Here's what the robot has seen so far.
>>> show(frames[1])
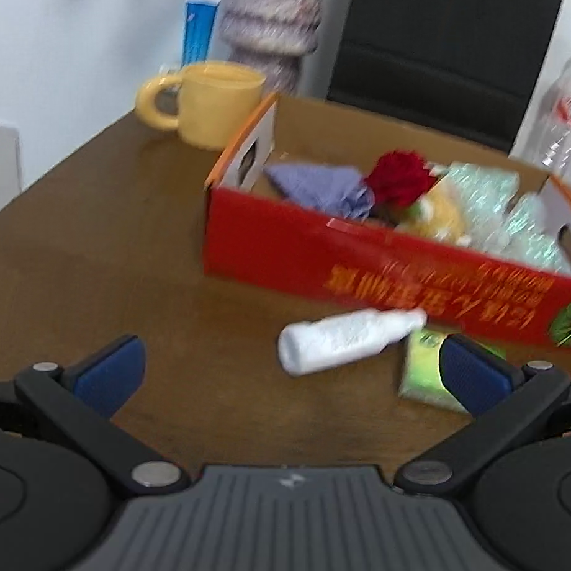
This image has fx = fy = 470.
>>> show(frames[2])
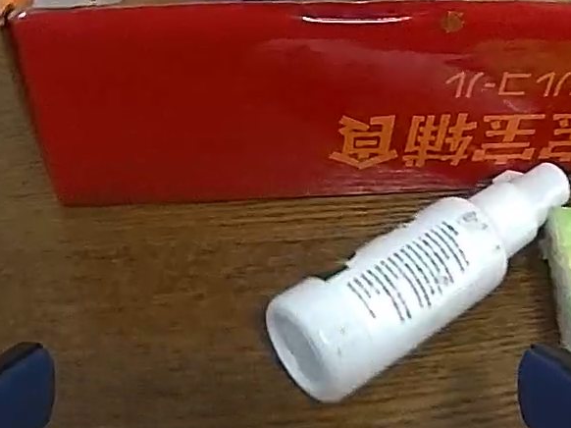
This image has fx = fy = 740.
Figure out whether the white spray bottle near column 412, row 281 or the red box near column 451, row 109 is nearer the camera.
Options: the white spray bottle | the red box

the white spray bottle

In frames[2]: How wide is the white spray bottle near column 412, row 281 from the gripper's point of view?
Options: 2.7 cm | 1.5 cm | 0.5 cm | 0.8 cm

2.7 cm

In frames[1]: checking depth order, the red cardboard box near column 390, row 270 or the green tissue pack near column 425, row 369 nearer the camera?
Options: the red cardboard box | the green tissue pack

the green tissue pack

